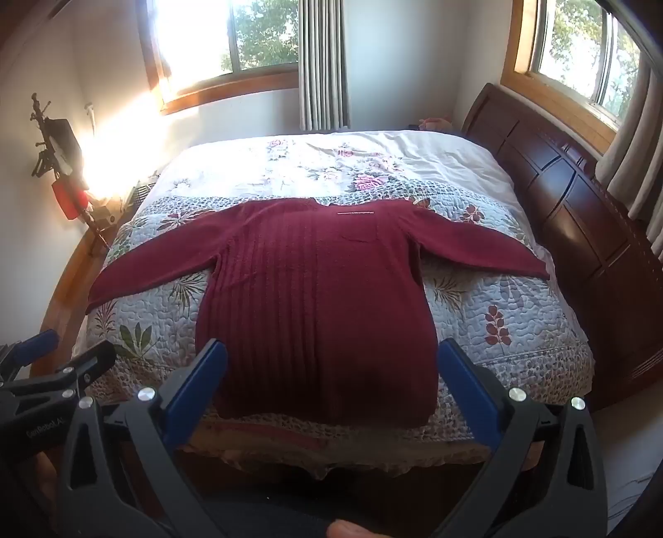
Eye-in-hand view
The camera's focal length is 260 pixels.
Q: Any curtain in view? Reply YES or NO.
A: YES
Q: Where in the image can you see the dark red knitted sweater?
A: (319, 290)
